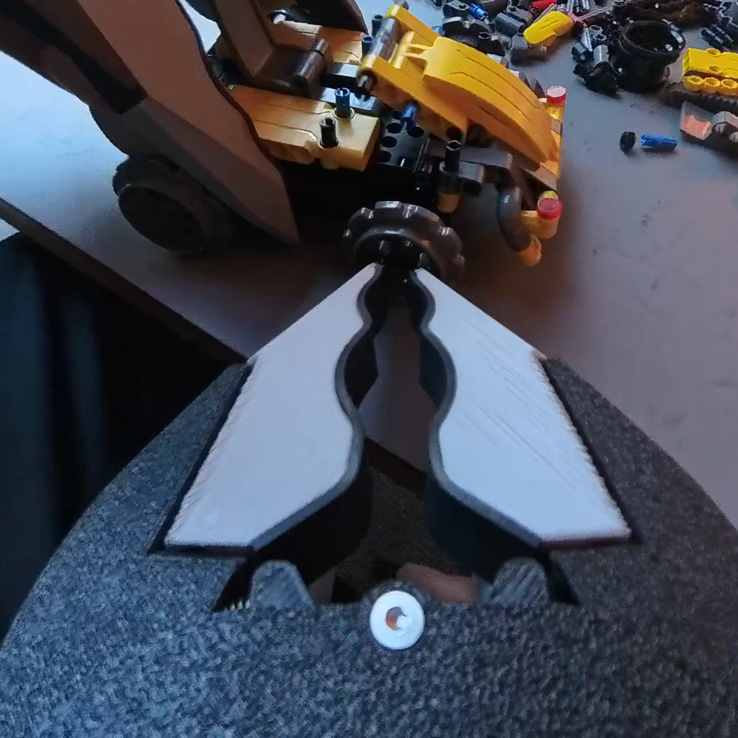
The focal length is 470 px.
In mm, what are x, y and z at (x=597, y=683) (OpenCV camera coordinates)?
(23, 31, 49)

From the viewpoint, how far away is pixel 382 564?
38.0 cm

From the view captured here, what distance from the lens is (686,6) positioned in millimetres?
238

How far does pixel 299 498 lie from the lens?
0.072 meters

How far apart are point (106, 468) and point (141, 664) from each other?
24.0 cm

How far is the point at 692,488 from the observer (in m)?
0.070

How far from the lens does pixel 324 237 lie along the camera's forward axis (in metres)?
0.179

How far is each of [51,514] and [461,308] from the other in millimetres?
228

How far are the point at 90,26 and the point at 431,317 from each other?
10.4 cm

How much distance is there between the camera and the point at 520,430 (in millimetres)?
81

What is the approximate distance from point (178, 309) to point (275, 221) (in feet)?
0.149

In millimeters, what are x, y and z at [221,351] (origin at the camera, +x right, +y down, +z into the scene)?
(-50, -8, 165)

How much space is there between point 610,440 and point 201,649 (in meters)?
0.065

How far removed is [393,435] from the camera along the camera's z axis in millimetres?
146

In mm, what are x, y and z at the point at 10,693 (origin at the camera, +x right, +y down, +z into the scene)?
(-37, 33, 56)

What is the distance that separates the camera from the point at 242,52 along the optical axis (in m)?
0.151

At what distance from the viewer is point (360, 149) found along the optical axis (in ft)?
0.475

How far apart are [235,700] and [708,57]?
0.316 m
